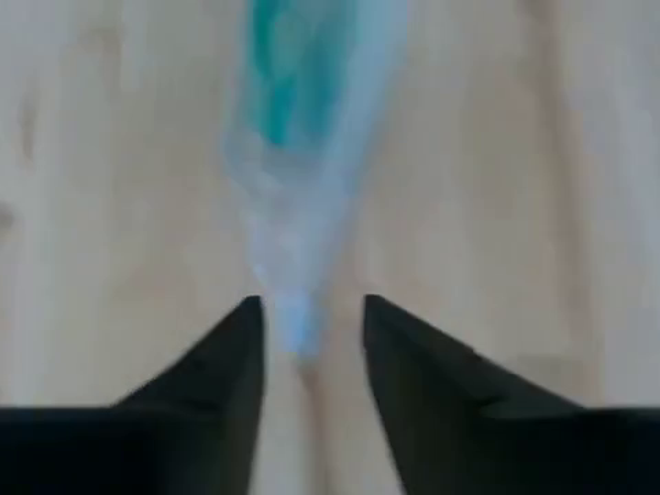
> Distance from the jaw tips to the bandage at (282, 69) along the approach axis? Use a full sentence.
Only counting the approach direction, the bandage at (282, 69) is forward of the fingertip plane by 15.8 centimeters.
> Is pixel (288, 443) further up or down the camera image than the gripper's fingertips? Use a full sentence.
Pixel (288, 443) is further down in the camera image.
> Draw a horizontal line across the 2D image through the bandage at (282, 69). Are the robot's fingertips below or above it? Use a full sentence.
In the 2D image, the robot's fingertips are below the bandage at (282, 69).
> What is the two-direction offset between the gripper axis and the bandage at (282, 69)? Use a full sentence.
The sideways and vertical offset from the gripper's axis to the bandage at (282, 69) is 0.7 centimeters to the left and 6.0 centimeters up.
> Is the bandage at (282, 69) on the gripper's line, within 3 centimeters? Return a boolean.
false
